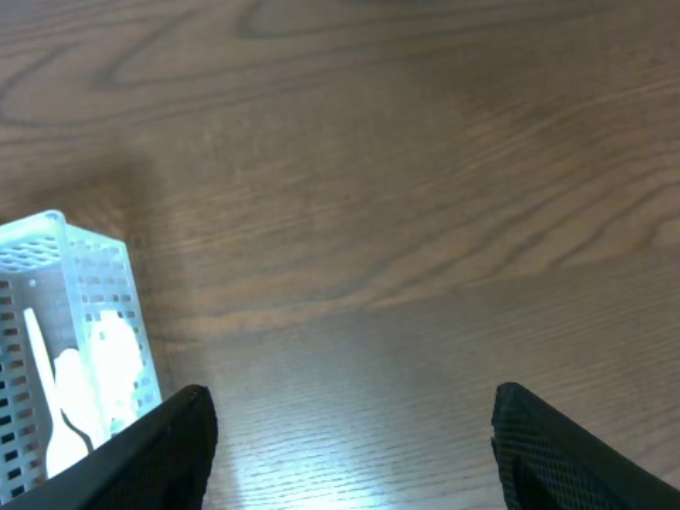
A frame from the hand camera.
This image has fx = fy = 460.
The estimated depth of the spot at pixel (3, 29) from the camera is 424 millimetres.
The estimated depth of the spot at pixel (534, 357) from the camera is 349 millimetres.
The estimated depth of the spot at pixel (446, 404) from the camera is 354 millimetres.
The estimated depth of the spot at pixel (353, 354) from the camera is 366 millimetres.
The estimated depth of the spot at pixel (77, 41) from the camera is 415 millimetres.
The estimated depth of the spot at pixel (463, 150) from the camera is 367 millimetres.
